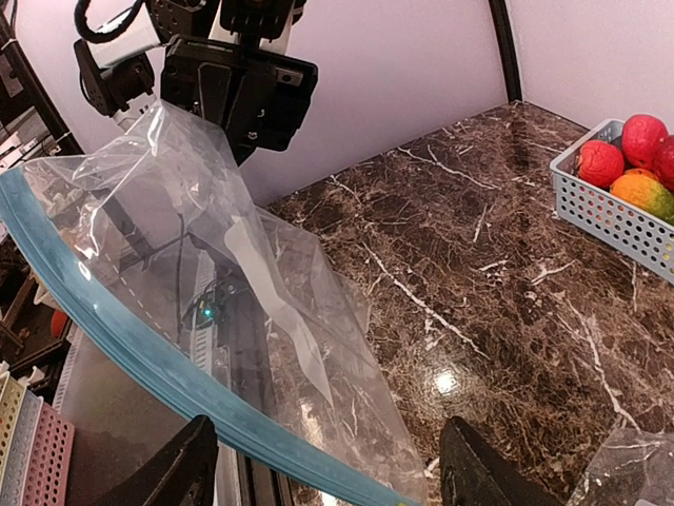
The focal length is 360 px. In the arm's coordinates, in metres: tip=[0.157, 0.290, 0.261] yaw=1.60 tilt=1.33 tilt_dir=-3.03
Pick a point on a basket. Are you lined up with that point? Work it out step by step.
Basket: at (633, 231)
Spot straight below the gripper: below the picture
Offset right in the picture ≈ 0.313 m
Offset up in the picture ≈ 0.223 m
Picture right, in the arm's axes = (cos(yaw), sin(yaw)) = (cos(1.60), sin(1.60)) = (-0.029, 1.000)
Picture up, in the arm's axes = (-sin(yaw), cos(yaw)) = (-1.000, -0.029)
Move = offset right × picture right + offset up × picture up = 0.313 × (-0.029, 1.000) + 0.223 × (-1.000, -0.029) = (-0.232, 0.307) m
Target = tip + move = (0.157, 0.290) + (-0.232, 0.307) = (-0.075, 0.597) m
Distance to move = √((-0.232)² + 0.307²) = 0.385 m
Lined up (within 0.02 m)? 0.385 ≥ 0.02, so no
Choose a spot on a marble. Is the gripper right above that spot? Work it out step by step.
Marble: at (513, 326)
Spot straight below the gripper: below the picture
Offset right in the picture ≈ 0.130 m
Offset up in the picture ≈ 0.187 m
Picture right, in the arm's axes = (cos(yaw), sin(yaw)) = (cos(1.60), sin(1.60)) = (-0.029, 1.000)
Picture up, in the arm's axes = (-sin(yaw), cos(yaw)) = (-1.000, -0.029)
Move = offset right × picture right + offset up × picture up = 0.130 × (-0.029, 1.000) + 0.187 × (-1.000, -0.029) = (-0.191, 0.125) m
Target = tip + move = (0.157, 0.290) + (-0.191, 0.125) = (-0.034, 0.415) m
Distance to move = √((-0.191)² + 0.125²) = 0.228 m
Lined up (within 0.02 m)? 0.228 ≥ 0.02, so no
